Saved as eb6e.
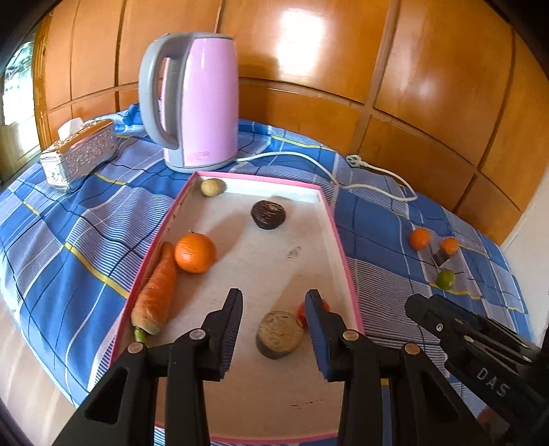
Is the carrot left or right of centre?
Left
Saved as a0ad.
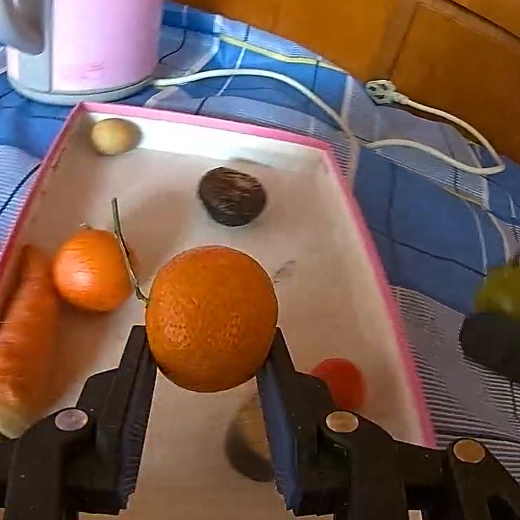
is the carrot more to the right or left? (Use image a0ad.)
Left
